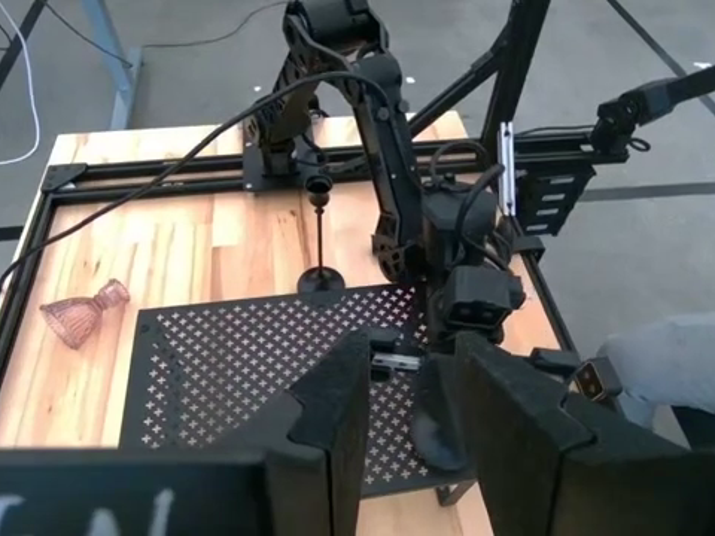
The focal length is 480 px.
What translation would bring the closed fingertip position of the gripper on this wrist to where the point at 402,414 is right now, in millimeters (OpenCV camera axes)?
(30, 119, 345)

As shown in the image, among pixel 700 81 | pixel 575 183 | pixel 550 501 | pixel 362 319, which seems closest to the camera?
pixel 550 501

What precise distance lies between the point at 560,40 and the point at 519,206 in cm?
229.4

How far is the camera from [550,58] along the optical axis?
2.584 meters

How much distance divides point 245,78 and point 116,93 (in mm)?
630

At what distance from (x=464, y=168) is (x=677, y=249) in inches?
55.84

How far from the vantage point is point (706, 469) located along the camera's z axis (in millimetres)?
36

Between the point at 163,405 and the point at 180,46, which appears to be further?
the point at 180,46

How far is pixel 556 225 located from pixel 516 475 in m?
1.005

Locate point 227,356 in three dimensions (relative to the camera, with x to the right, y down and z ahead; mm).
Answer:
(-131, 89, 488)

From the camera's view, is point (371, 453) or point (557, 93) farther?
point (557, 93)

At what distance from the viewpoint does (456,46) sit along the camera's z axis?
9.191ft

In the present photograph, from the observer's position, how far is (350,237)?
2.513 feet

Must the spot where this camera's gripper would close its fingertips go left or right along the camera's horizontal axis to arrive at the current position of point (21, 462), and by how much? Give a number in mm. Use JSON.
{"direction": "left", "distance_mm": 38}

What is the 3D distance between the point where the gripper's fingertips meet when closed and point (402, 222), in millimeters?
382

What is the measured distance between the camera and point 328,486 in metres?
0.057

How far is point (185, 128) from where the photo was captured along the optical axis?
0.916 m

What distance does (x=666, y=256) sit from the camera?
179.6 centimetres

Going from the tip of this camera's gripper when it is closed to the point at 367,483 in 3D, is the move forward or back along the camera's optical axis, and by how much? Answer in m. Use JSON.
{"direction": "forward", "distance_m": 0.309}

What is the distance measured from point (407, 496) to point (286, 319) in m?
0.241

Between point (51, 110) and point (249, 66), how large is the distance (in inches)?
39.30

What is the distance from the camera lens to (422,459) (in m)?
0.427

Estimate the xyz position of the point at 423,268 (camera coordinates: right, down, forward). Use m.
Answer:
(0.068, 0.001, 0.489)

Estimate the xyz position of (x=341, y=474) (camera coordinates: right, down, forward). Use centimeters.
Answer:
(-0.2, 2.8, 6.6)

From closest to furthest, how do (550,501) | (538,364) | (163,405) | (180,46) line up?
(550,501), (538,364), (163,405), (180,46)

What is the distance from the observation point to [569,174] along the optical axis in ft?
2.952
